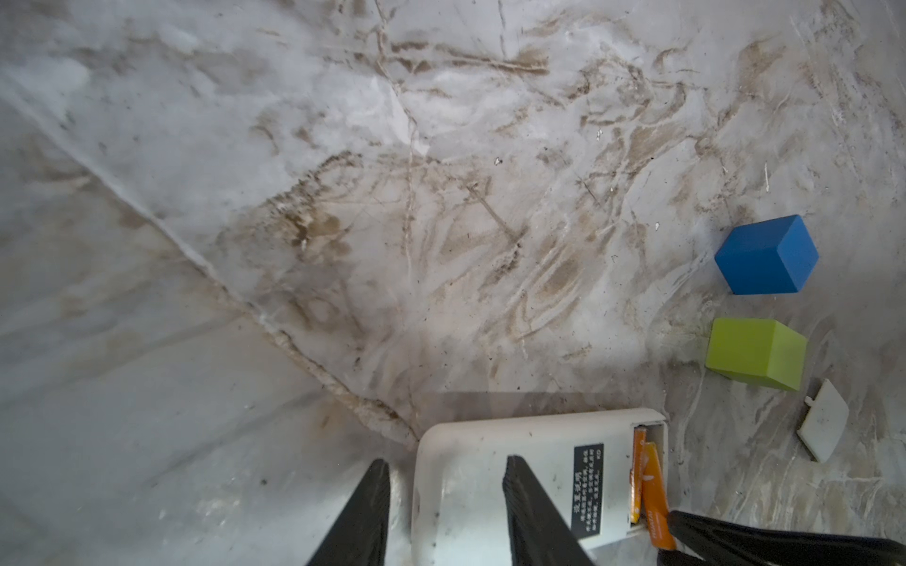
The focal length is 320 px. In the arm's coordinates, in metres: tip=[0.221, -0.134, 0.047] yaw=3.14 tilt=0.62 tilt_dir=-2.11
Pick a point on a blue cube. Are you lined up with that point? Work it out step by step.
Blue cube: pixel (765, 255)
Spot straight below the gripper: (415, 440)
Gap right in the image ≈ 0.192 m
Gap up in the image ≈ 0.075 m
Image right, in the arm's axes = (cos(yaw), sin(yaw)) = (cos(3.14), sin(3.14)) = (-1.000, 0.002)
Image up, in the arm's axes = (-sin(yaw), cos(yaw)) = (-0.002, -1.000)
Move = gap right × image right + gap up × image up = 0.192 × (-1.000, 0.002) + 0.075 × (-0.002, -1.000) = (-0.192, -0.075) m
Goal = tip + move = (0.221, -0.134) + (-0.192, -0.075) = (0.029, -0.209) m
Length of the move = √((-0.192)² + (-0.075)²) = 0.206 m
Lined up (within 0.02 m)? 0.206 ≥ 0.02, so no
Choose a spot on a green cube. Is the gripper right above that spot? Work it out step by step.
Green cube: pixel (756, 354)
Spot straight below the gripper: (415, 440)
Gap right in the image ≈ 0.183 m
Gap up in the image ≈ 0.025 m
Image right, in the arm's axes = (cos(yaw), sin(yaw)) = (cos(3.14), sin(3.14)) = (-1.000, 0.002)
Image up, in the arm's axes = (-sin(yaw), cos(yaw)) = (-0.002, -1.000)
Move = gap right × image right + gap up × image up = 0.183 × (-1.000, 0.002) + 0.025 × (-0.002, -1.000) = (-0.183, -0.025) m
Goal = tip + move = (0.221, -0.134) + (-0.183, -0.025) = (0.038, -0.159) m
Length of the move = √((-0.183)² + (-0.025)²) = 0.185 m
Lined up (within 0.02 m)? 0.185 ≥ 0.02, so no
